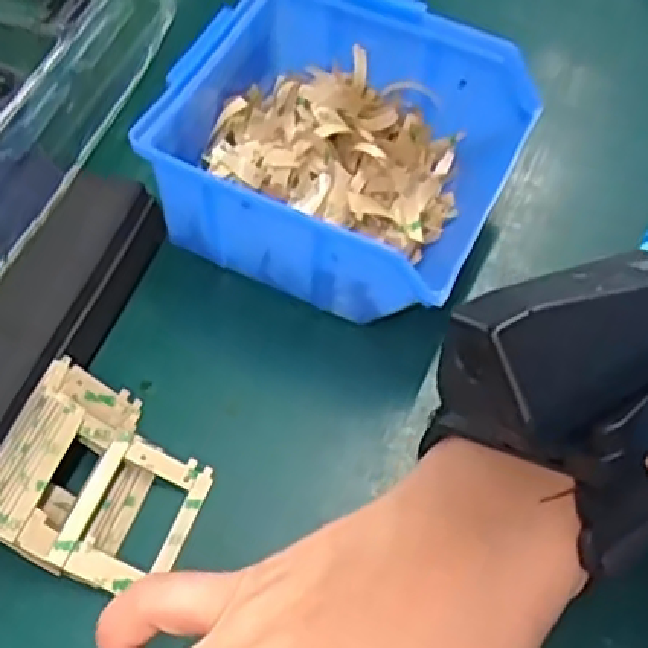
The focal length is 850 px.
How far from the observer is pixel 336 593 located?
224 millimetres

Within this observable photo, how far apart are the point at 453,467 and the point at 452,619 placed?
3.9 cm

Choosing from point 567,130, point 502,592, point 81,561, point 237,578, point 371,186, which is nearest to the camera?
point 502,592

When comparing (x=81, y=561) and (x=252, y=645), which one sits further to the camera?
(x=81, y=561)

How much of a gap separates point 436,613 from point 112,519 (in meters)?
0.14

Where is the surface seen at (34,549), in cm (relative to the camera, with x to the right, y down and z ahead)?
(-9.9, 7.7, 28.6)

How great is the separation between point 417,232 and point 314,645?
189 millimetres

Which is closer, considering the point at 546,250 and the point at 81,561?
the point at 81,561

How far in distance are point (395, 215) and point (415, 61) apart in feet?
0.24

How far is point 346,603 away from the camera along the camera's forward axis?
0.724ft

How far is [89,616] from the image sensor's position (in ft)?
0.95

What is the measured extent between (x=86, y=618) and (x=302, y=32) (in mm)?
264

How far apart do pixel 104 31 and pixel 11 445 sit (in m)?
0.20

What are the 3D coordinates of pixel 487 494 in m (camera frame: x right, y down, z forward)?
(0.043, 0.045, 0.222)

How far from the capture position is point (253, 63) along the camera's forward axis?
395mm

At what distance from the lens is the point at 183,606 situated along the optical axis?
235 mm

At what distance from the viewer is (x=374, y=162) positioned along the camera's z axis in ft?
1.16

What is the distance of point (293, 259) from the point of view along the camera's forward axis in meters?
0.34

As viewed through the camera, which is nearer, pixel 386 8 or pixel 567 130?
pixel 386 8

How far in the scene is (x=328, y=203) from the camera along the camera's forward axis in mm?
354

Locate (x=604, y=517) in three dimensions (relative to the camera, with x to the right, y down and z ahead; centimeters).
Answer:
(7.0, 4.9, 21.3)

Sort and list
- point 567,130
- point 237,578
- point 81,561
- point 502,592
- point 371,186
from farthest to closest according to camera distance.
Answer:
1. point 567,130
2. point 371,186
3. point 81,561
4. point 237,578
5. point 502,592

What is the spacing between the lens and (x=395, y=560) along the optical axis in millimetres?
223
